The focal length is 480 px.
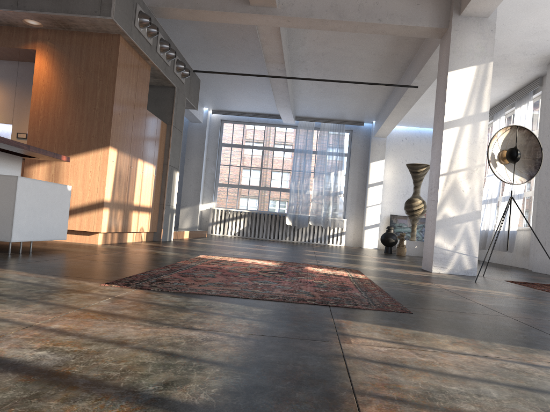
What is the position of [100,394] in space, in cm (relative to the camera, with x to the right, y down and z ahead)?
(-45, 41, 110)

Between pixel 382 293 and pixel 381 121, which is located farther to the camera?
pixel 381 121

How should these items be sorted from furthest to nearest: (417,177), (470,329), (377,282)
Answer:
(417,177)
(377,282)
(470,329)

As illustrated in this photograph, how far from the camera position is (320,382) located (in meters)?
1.33

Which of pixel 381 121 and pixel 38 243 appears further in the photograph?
pixel 381 121

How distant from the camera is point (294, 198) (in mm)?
14966

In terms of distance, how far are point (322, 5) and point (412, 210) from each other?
674cm

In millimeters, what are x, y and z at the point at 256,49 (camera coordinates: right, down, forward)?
(-786, -3379, 9595)

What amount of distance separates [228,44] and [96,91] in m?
4.05

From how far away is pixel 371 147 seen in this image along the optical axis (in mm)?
14913

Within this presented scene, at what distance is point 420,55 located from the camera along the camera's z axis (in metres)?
8.72

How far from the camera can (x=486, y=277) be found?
6220 mm

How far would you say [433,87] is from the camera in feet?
36.2

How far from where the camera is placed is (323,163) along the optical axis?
15077 mm

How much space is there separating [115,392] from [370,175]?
14.2 metres

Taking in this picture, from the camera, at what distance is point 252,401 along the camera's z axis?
1141mm

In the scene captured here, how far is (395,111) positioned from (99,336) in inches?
425

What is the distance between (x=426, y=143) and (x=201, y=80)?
739cm

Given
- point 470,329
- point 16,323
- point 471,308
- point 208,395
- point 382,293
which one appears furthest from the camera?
point 382,293

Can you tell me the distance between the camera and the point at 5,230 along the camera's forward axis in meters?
3.93

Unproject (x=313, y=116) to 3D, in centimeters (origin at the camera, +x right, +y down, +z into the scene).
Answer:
(58, -313, 1489)

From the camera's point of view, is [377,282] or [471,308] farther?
[377,282]

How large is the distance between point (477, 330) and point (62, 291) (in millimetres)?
2103
